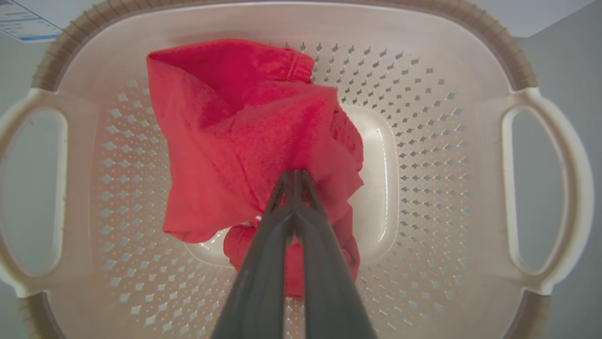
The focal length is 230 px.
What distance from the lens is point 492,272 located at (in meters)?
0.151

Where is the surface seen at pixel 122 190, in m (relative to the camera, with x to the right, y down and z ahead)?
(-0.145, 0.023, 0.184)

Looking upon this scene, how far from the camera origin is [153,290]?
0.608 feet

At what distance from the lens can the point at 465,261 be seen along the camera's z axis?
0.174 m

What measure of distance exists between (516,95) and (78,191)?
0.965 feet

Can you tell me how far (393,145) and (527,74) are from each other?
150 millimetres

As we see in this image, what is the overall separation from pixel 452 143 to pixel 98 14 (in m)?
0.259

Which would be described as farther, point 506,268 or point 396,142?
point 396,142

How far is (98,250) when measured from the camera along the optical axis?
0.526ft

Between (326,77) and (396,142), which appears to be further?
(396,142)

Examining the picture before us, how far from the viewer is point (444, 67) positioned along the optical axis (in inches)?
6.65

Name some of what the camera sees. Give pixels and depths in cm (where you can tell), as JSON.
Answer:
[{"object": "basket", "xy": [517, 66], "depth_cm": 13.5}, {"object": "red clothes", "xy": [234, 117]}]

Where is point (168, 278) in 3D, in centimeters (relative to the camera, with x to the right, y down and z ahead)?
(-11.8, 10.4, 20.1)

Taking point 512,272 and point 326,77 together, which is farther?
point 326,77

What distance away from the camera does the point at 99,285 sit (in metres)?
0.154

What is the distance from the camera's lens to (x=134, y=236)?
7.48 inches

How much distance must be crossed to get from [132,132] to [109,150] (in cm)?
2.2

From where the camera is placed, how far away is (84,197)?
15.6cm
